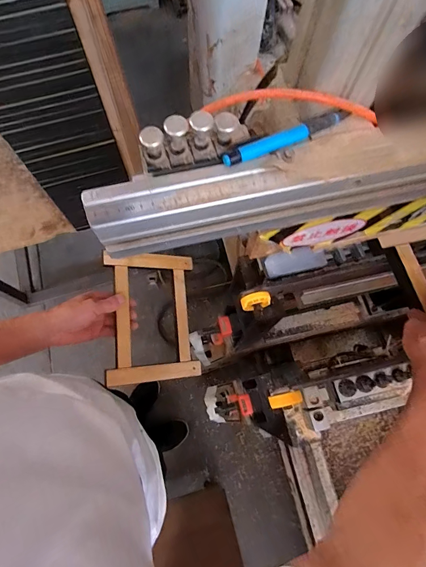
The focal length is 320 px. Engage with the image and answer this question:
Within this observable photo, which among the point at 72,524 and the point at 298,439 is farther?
the point at 298,439

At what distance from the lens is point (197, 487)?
1.29m

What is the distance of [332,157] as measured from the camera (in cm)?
29.0

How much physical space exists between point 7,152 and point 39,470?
1095 mm

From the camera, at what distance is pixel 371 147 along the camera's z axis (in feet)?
0.96

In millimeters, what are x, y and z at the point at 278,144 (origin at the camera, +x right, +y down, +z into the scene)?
(56, -121, 284)

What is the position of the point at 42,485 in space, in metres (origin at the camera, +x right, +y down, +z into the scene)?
(-0.125, 0.148, 0.225)

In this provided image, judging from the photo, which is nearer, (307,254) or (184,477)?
(307,254)

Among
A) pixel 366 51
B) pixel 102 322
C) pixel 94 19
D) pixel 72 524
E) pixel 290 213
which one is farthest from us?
pixel 102 322

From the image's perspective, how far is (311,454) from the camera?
1091 mm

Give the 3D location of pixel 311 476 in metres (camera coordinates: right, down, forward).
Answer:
(0.322, 0.645, 1.070)

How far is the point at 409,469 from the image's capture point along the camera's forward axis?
1.024 ft

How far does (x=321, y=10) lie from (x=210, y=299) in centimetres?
138.4

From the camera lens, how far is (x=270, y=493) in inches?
52.00

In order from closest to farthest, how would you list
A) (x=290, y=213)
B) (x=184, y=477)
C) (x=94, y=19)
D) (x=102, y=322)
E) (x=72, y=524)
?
(x=72, y=524) < (x=290, y=213) < (x=94, y=19) < (x=102, y=322) < (x=184, y=477)

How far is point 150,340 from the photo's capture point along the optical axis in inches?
60.01

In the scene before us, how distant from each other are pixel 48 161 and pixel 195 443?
122.1 centimetres

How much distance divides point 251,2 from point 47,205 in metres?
0.72

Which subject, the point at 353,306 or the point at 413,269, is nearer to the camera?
the point at 413,269

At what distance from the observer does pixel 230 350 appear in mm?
1032

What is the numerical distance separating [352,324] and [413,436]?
0.73 metres

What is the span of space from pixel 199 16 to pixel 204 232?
67.7cm

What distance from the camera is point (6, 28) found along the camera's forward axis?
415 mm
